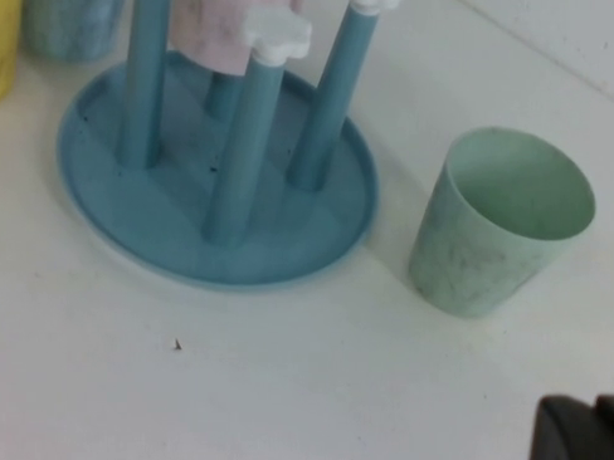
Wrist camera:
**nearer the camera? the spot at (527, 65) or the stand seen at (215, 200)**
Of the stand seen at (215, 200) and the spot at (527, 65), the one nearer the lens is the stand seen at (215, 200).

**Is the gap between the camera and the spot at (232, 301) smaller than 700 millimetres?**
Yes.

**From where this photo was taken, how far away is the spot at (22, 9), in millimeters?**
The camera is separated from the spot at (22, 9) by 452 millimetres.

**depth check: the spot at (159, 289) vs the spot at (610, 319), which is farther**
In this photo, of the spot at (159, 289) and the spot at (610, 319), the more distant one is the spot at (610, 319).

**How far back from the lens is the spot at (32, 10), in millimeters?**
From the viewpoint of this photo, the spot at (32, 10) is 449 millimetres away.

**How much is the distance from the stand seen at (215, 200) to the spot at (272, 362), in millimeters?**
The estimated distance from the spot at (272, 362) to the stand seen at (215, 200) is 89 millimetres.

